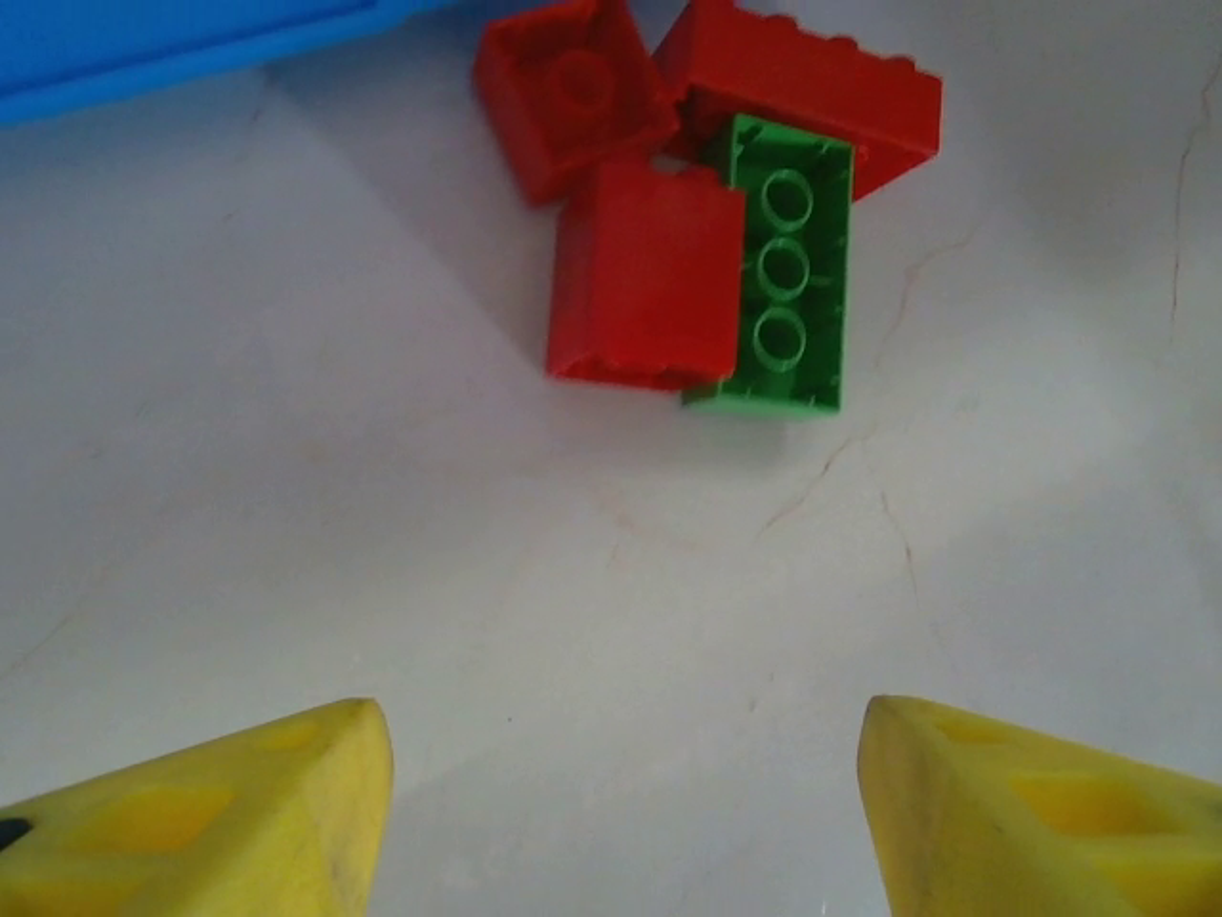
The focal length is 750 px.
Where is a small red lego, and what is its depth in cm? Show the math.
Location: (569, 86)
Opposite edges: (493, 125), (645, 53)
Size in pixels = √((645 - 493)² + (125 - 53)²) = 168 px
Physical size ≈ 3.5 cm
Depth = focal length × physical size / size in pixels = 750 × 3.5 / 168 = 15.6 cm
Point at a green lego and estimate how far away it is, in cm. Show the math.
Location: (795, 172)
Opposite edges: (760, 414), (785, 126)
Size in pixels = √((785 - 760)² + (414 - 126)²) = 289 px
Physical size ≈ 6.4 cm
Depth = focal length × physical size / size in pixels = 750 × 6.4 / 289 = 16.6 cm
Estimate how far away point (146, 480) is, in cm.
14.3
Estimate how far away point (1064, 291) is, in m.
0.22
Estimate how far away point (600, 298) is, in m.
0.14
